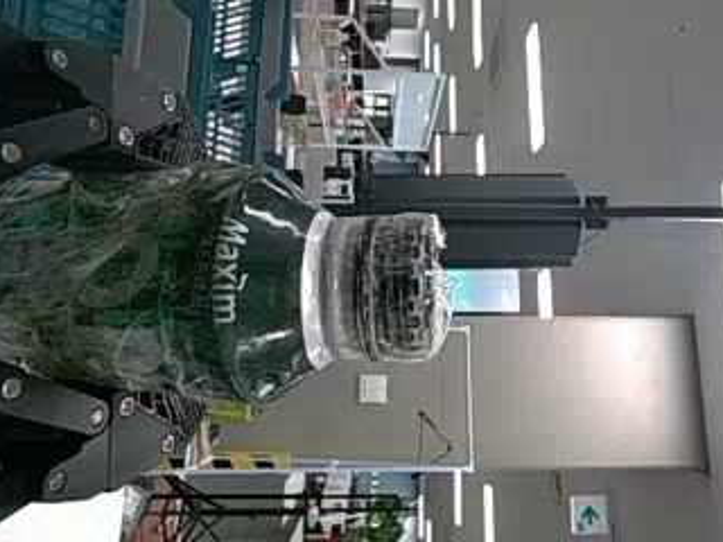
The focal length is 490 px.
please estimate depth for the crate at (240,68)
(Unit: m)
Answer: 0.68 metres
I'm trying to tell which is farther from the camera, the surface at (489,197) or the surface at (699,77).
Answer: The surface at (699,77)
When you look at this picture and think about how far things are from the camera, which would you say is nearer, the surface at (649,68) or the surface at (597,376)?
Answer: The surface at (597,376)
